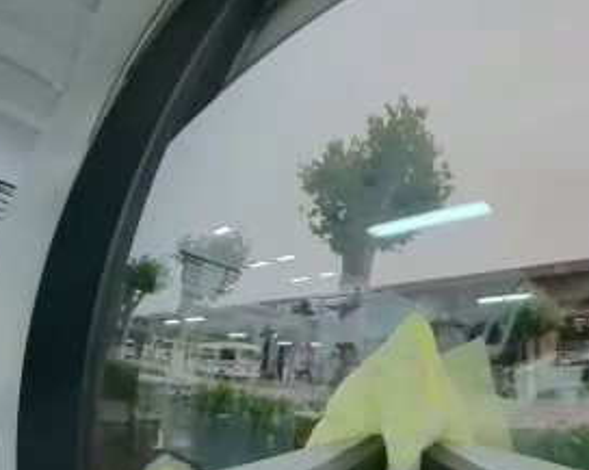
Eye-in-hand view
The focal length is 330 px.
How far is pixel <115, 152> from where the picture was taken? approximately 731 mm
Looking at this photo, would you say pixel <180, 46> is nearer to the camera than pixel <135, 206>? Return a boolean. false
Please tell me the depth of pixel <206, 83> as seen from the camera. approximately 927 mm
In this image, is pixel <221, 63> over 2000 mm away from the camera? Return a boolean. false
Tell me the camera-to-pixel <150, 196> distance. approximately 742 mm
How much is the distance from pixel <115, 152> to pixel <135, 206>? approximately 128 mm
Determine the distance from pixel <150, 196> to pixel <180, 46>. approximately 453 mm
